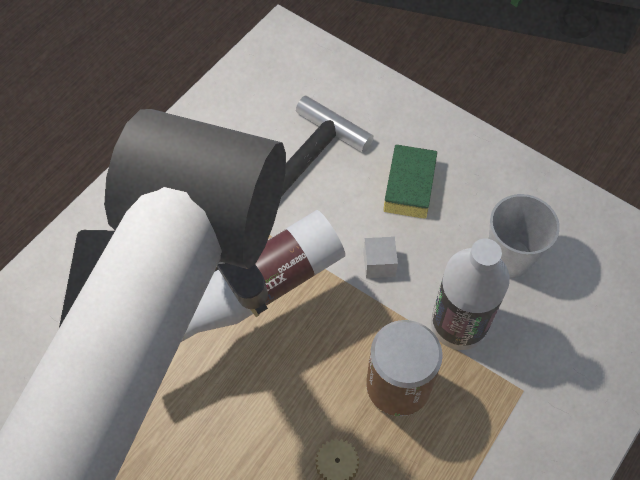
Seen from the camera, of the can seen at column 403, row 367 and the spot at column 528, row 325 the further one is the spot at column 528, row 325.
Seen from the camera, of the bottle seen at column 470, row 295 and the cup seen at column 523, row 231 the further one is the cup.
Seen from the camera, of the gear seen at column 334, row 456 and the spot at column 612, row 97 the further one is the spot at column 612, row 97.
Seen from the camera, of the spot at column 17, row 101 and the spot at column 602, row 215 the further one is the spot at column 17, row 101.
